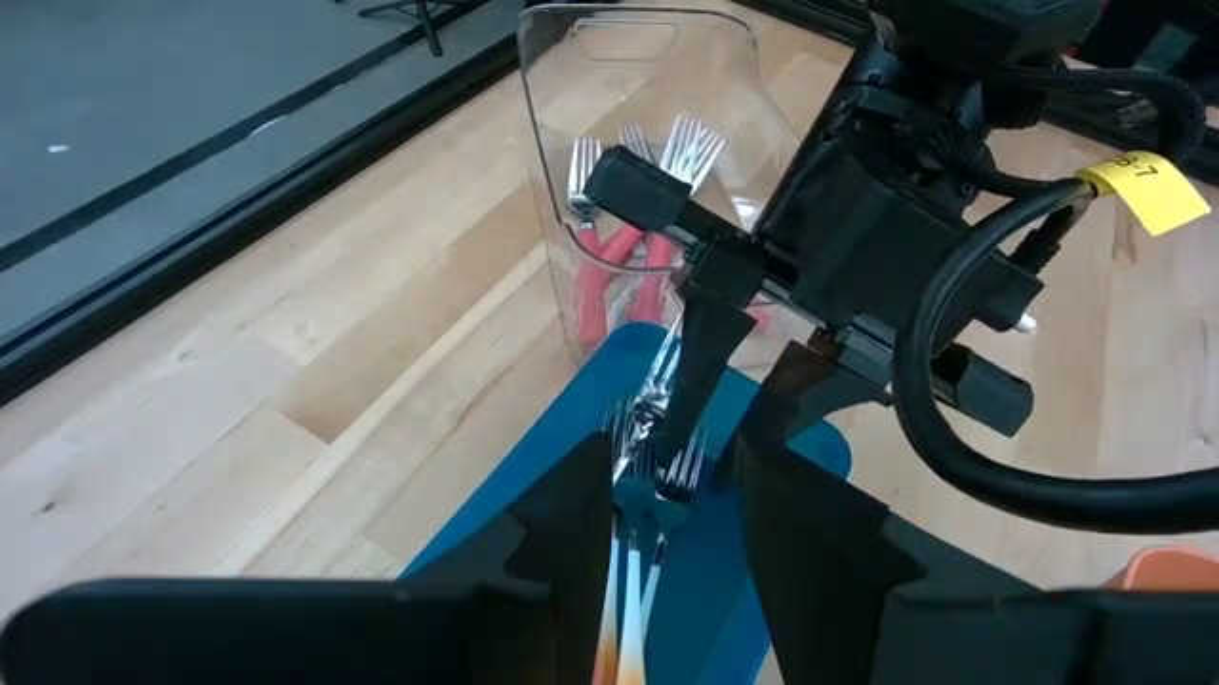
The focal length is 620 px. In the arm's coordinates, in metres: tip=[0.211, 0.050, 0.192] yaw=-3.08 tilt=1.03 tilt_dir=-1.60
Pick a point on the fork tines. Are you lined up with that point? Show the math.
Fork tines: at (648, 459)
Spot straight below the gripper: (573, 682)
Error right in the image ~ 0.025 m
Error up in the image ~ 0.078 m
Image right, in the arm's axes = (cos(yaw), sin(yaw)) = (cos(-3.08), sin(-3.08)) = (-0.998, -0.062)
Image up, in the arm's axes = (-sin(yaw), cos(yaw)) = (0.062, -0.998)
Move = error right * image right + error up * image up = 0.025 * (-0.998, -0.062) + 0.078 * (0.062, -0.998) = (-0.020, -0.079) m
Target = tip + move = (0.211, 0.050) + (-0.020, -0.079) = (0.191, -0.029) m
Distance to move = sqrt((-0.020)**2 + (-0.079)**2) = 0.081 m
Lined up (within 0.02 m)? 0.081 >= 0.02, so no
